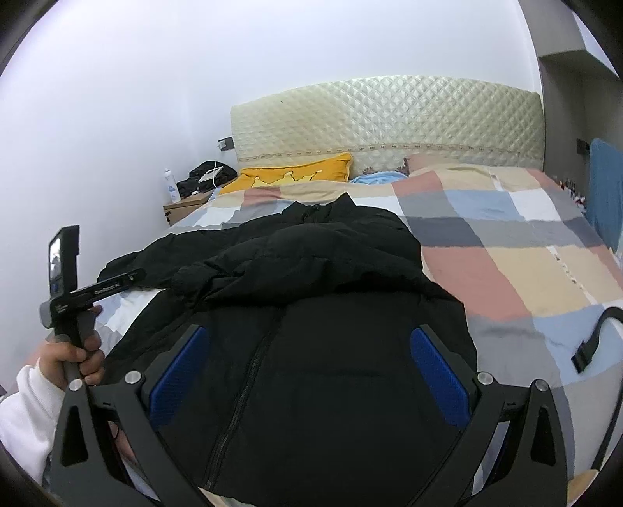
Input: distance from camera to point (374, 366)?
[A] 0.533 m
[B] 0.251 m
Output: [B] 0.251 m
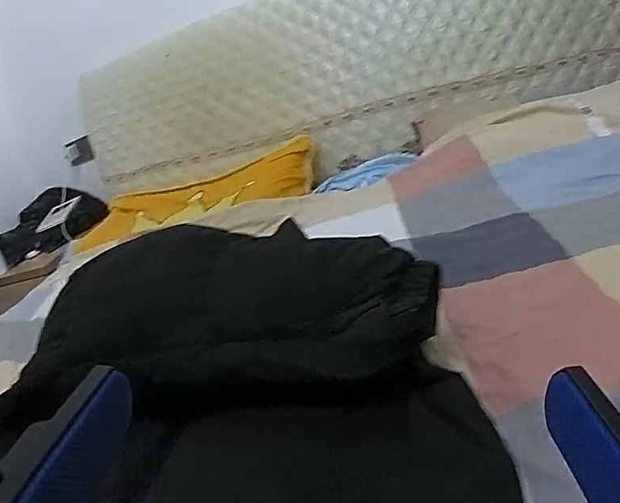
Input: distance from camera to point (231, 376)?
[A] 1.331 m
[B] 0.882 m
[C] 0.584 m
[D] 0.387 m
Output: [D] 0.387 m
